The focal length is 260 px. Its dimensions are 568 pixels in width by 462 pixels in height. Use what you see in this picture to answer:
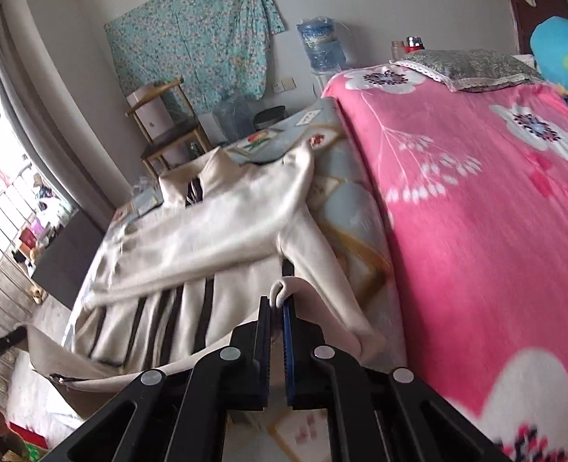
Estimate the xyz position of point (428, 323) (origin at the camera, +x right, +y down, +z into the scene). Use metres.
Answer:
(0.134, 0.083, 0.198)

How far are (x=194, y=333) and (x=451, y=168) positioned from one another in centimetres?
39.2

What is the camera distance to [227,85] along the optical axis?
1733mm

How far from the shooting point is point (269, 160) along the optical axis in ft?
1.746

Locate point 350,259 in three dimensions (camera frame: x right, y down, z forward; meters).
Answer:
(0.071, 0.030, 0.266)

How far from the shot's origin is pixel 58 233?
1.132 m

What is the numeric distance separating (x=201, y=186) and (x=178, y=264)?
7.33 inches

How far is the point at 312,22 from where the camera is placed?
127.7 centimetres

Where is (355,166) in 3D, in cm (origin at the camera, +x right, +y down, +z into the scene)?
(11.2, -10.2, 38.0)

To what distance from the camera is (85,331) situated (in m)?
0.331

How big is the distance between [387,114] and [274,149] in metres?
0.260

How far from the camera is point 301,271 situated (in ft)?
0.854

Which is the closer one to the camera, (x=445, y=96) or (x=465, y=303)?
(x=465, y=303)

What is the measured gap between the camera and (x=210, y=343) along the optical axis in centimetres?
25.2

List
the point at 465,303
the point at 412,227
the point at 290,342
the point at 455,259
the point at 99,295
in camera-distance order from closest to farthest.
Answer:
the point at 290,342
the point at 465,303
the point at 455,259
the point at 412,227
the point at 99,295

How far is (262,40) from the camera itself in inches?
59.00

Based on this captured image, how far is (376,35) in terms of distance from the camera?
4.712 ft

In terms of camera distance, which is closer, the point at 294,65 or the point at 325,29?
the point at 325,29

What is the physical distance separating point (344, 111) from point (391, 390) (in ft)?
1.981

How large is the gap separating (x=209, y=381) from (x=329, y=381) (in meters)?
0.036

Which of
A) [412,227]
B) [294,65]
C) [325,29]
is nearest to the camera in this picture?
[412,227]

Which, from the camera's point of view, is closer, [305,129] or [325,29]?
[305,129]

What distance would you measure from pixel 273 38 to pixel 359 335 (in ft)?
6.608
